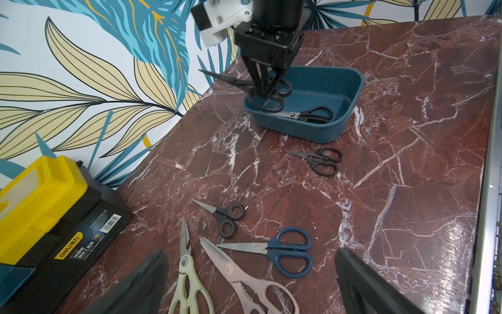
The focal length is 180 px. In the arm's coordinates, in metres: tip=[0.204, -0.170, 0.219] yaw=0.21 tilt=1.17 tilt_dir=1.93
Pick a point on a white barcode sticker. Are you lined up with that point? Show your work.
White barcode sticker: pixel (115, 217)
Spot straight below the gripper: (298, 287)
Offset right in the image ≈ -0.390 m
Offset up in the image ≈ 0.130 m
Image right, in the arm's axes = (cos(yaw), sin(yaw)) = (cos(0.21), sin(0.21)) = (0.978, 0.208)
Image up, in the arm's axes = (-sin(yaw), cos(yaw)) = (-0.208, 0.978)
Move = offset right · image right + offset up · image up = -0.390 · (0.978, 0.208) + 0.130 · (-0.208, 0.978) = (-0.408, 0.046) m
New position = tip + move = (0.204, -0.170) + (-0.408, 0.046) = (-0.204, -0.124) m
Length of the move = √((-0.408)² + 0.046²) = 0.411 m
Lined up (within 0.02 m)? 0.411 ≥ 0.02, so no
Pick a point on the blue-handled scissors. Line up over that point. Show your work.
Blue-handled scissors: pixel (276, 250)
Spot straight below the gripper: (298, 287)
Offset right in the image ≈ -0.027 m
Offset up in the image ≈ 0.047 m
Image right, in the arm's axes = (cos(yaw), sin(yaw)) = (cos(0.21), sin(0.21)) = (0.978, 0.208)
Image up, in the arm's axes = (-sin(yaw), cos(yaw)) = (-0.208, 0.978)
Move = offset right · image right + offset up · image up = -0.027 · (0.978, 0.208) + 0.047 · (-0.208, 0.978) = (-0.036, 0.040) m
New position = tip + move = (0.204, -0.170) + (-0.036, 0.040) = (0.168, -0.130) m
Length of the move = √((-0.036)² + 0.040²) = 0.054 m
Lined up before moving (within 0.02 m)? 0.054 ≥ 0.02, so no
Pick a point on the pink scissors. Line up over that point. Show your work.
Pink scissors: pixel (229, 268)
Spot straight below the gripper: (298, 287)
Offset right in the image ≈ -0.108 m
Offset up in the image ≈ 0.026 m
Image right, in the arm's axes = (cos(yaw), sin(yaw)) = (cos(0.21), sin(0.21)) = (0.978, 0.208)
Image up, in the arm's axes = (-sin(yaw), cos(yaw)) = (-0.208, 0.978)
Move = offset right · image right + offset up · image up = -0.108 · (0.978, 0.208) + 0.026 · (-0.208, 0.978) = (-0.111, 0.003) m
New position = tip + move = (0.204, -0.170) + (-0.111, 0.003) = (0.093, -0.167) m
Length of the move = √((-0.111)² + 0.003²) = 0.111 m
Lined up before moving (within 0.02 m)? 0.111 ≥ 0.02, so no
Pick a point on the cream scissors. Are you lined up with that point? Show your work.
Cream scissors: pixel (187, 267)
Spot straight below the gripper: (298, 287)
Offset right in the image ≈ -0.190 m
Offset up in the image ≈ 0.031 m
Image right, in the arm's axes = (cos(yaw), sin(yaw)) = (cos(0.21), sin(0.21)) = (0.978, 0.208)
Image up, in the arm's axes = (-sin(yaw), cos(yaw)) = (-0.208, 0.978)
Move = offset right · image right + offset up · image up = -0.190 · (0.978, 0.208) + 0.031 · (-0.208, 0.978) = (-0.192, -0.009) m
New position = tip + move = (0.204, -0.170) + (-0.192, -0.009) = (0.012, -0.179) m
Length of the move = √((-0.192)² + (-0.009)²) = 0.192 m
Lined up (within 0.02 m)? 0.192 ≥ 0.02, so no
